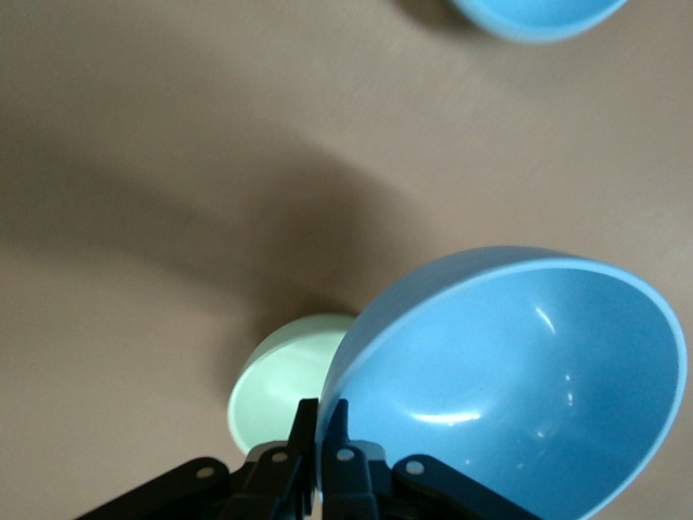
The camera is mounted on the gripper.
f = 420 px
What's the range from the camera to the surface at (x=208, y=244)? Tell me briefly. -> Roughly 28.4 centimetres from the viewpoint.
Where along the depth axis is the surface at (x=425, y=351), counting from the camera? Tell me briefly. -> About 18.0 centimetres.
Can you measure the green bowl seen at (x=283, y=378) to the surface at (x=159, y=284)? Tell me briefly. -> Roughly 11.2 centimetres.
